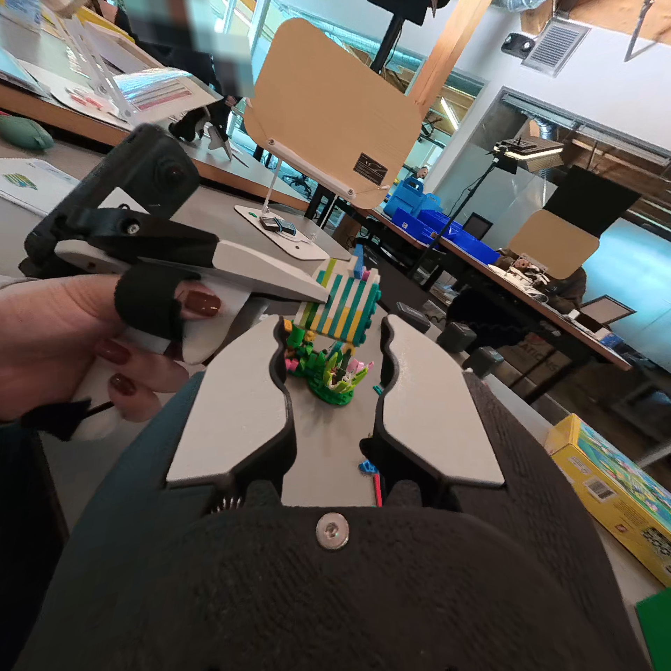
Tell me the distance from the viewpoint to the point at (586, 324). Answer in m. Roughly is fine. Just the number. 1.60
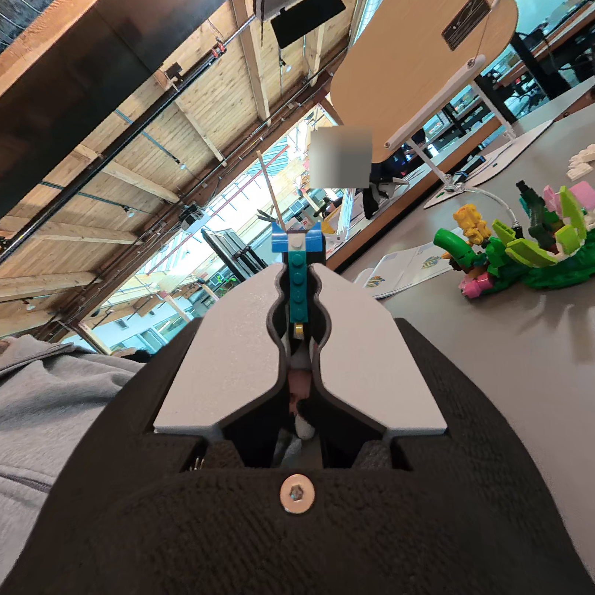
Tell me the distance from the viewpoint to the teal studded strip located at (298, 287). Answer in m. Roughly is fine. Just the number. 0.14
